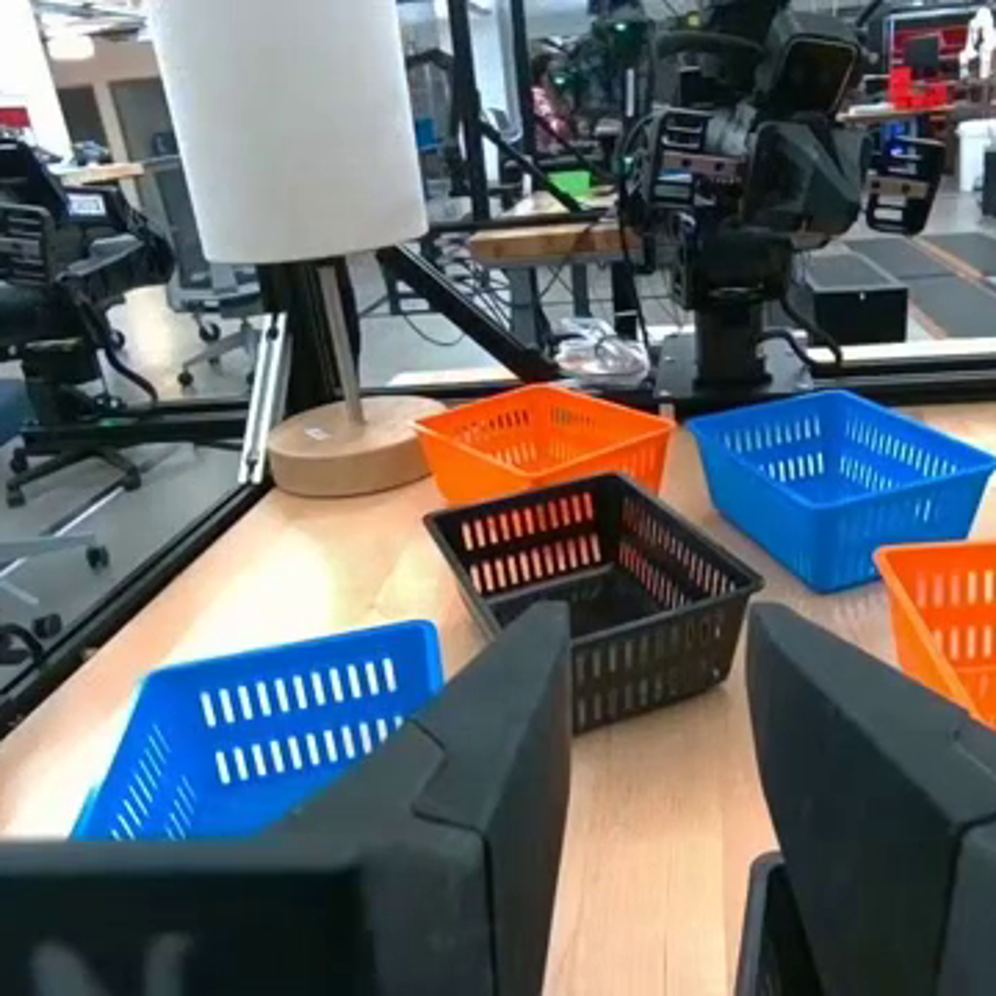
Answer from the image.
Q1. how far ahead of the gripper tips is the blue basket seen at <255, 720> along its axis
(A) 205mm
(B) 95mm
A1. (A)

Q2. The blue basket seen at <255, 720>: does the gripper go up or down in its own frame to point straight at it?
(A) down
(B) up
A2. (A)

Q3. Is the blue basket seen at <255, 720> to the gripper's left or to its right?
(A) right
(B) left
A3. (B)

